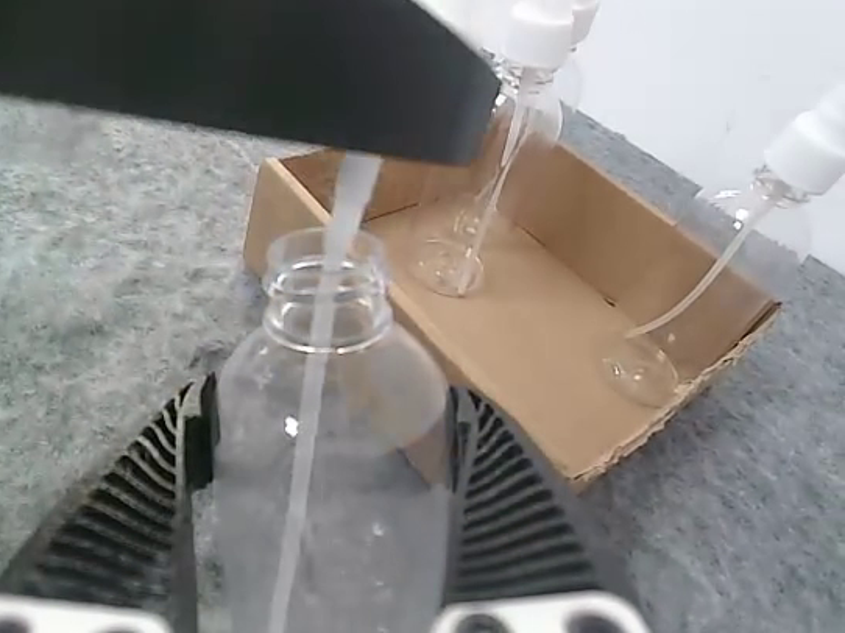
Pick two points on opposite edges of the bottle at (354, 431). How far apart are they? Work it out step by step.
Physical span ≈ 3.9 cm
Edge pixels: (220, 431), (448, 431)
Span in the image = 448 - 220 = 228 px
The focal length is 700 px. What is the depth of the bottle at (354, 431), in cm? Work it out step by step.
Distance = focal length × physical span / span in the image = 700 × 3.9 / 228 = 12.0 cm
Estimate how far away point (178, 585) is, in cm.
8.7
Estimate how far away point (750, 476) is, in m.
0.329
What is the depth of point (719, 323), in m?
0.340
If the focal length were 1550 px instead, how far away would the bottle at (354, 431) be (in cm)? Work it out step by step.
Distance = focal length × physical span / span in the image = 1550 × 3.9 / 228 = 26.5 cm
